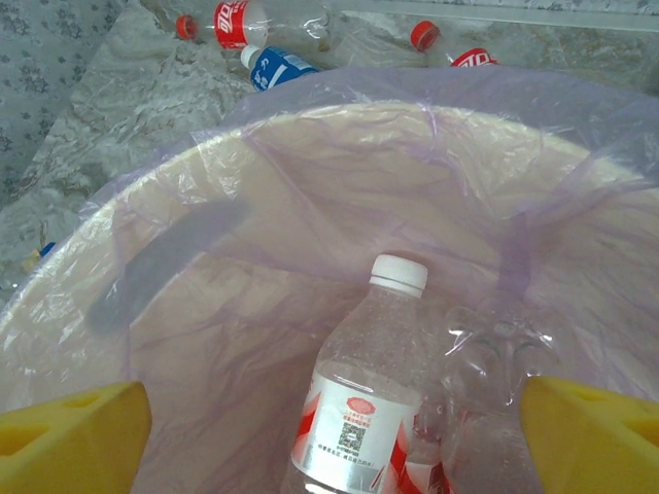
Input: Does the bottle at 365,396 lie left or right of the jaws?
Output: right
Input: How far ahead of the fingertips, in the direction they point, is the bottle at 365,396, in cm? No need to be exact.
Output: about 8 cm
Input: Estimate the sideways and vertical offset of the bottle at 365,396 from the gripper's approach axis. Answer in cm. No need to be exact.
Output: right 2 cm, down 8 cm
